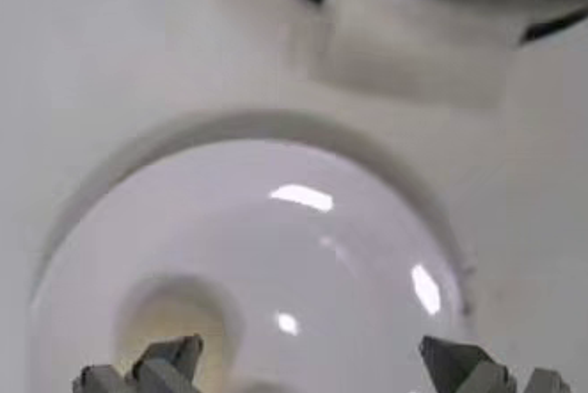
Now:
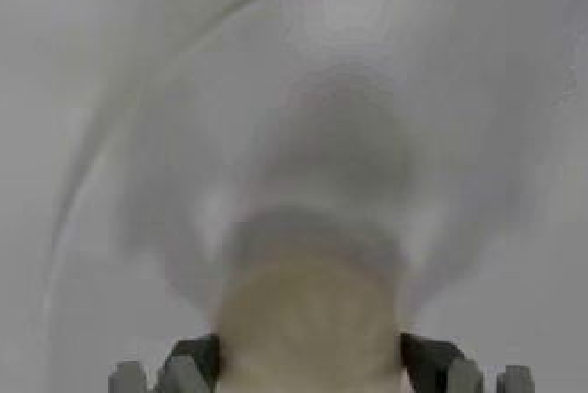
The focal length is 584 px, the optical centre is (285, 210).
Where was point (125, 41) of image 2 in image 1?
[90, 157]
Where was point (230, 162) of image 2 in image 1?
[146, 235]
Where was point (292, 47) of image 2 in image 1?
[186, 174]
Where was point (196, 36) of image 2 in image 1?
[133, 157]
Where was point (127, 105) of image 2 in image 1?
[88, 195]
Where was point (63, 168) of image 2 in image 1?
[46, 229]
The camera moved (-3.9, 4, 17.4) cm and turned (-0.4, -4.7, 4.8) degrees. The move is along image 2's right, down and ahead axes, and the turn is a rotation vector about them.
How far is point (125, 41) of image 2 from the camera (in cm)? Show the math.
Match in image 1: (90, 157)
Lens distortion: small
Without the rotation = (90, 157) rotated by (0.4, 4.7, -4.8) degrees = (138, 168)
Parallax in y = 168 - 41 = 127 px
Pixels from centre = 168 - 210 = -42 px
Depth = (focal length * move down - pixels from centre * move ahead) / parallax = (584 * 4 - (-42) * 17.4) / 127 = (2336 - (-730.8)) / 127 = 3066.8 / 127 = 24.1 cm
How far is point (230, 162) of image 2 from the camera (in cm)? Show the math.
Match in image 1: (146, 235)
Lens distortion: small
Without the rotation = (146, 235) rotated by (0.4, 4.7, -4.8) degrees = (198, 240)
Parallax in y = 240 - 162 = 78 px
Pixels from centre = 240 - 210 = 30 px
Depth = (focal length * move down - pixels from centre * move ahead) / parallax = (584 * 4 - 30 * 17.4) / 78 = (2336 - 522) / 78 = 1814 / 78 = 23.3 cm
